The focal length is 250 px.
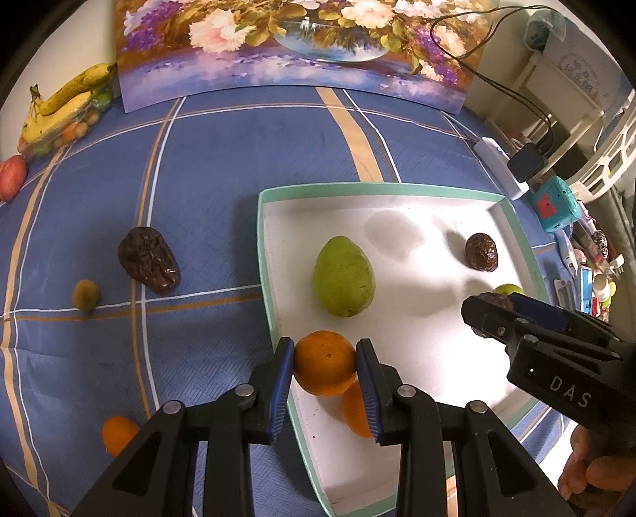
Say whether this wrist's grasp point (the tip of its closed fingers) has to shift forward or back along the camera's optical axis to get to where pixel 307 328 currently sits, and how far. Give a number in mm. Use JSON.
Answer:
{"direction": "forward", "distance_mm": 32}

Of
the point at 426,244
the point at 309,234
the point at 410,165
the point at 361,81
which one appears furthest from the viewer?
the point at 361,81

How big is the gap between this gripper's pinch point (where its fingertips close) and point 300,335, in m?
0.032

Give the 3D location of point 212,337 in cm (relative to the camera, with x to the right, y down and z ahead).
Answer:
(-7.3, 3.9, 14.8)

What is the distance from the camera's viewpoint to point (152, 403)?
121 millimetres

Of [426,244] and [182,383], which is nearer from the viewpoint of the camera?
[182,383]

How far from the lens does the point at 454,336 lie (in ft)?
0.598

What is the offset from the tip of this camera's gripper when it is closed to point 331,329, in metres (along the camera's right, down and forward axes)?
(0.007, -0.001, 0.034)

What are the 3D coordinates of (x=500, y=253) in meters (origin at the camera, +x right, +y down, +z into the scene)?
(0.213, -0.031, 0.233)

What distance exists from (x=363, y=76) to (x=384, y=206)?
258 millimetres

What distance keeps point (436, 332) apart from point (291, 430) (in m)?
0.134

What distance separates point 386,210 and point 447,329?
11.9 centimetres

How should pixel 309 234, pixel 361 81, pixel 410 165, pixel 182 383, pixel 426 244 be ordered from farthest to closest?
pixel 361 81 > pixel 410 165 > pixel 426 244 > pixel 309 234 > pixel 182 383

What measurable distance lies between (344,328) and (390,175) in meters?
0.164

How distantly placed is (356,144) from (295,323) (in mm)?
198

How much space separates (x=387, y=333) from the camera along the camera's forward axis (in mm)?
172

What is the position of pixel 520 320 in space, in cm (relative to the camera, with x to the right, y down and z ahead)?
(10.0, 2.1, 9.1)

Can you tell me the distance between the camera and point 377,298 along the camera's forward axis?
18.0 cm

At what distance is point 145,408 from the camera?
0.118m

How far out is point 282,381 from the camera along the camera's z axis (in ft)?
0.278

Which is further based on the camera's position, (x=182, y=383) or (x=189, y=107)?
(x=189, y=107)

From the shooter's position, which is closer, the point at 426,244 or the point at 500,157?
the point at 426,244

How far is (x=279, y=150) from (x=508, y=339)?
239mm

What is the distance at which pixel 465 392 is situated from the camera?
16.7cm

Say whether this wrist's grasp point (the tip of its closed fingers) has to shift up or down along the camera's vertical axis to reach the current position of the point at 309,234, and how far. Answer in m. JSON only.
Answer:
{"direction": "up", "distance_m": 0.070}

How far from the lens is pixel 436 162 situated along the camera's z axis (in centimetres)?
26.0

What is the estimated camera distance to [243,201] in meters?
0.186
